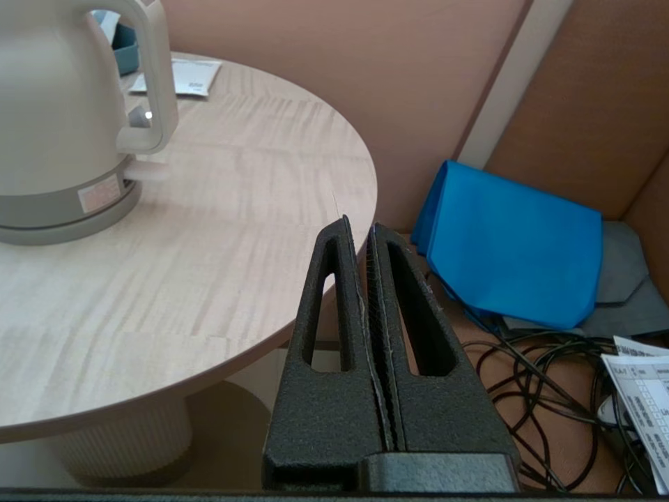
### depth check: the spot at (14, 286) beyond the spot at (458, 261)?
No.

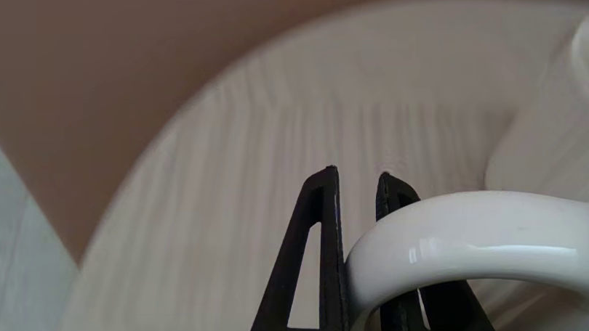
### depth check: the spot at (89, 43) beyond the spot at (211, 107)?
Yes.

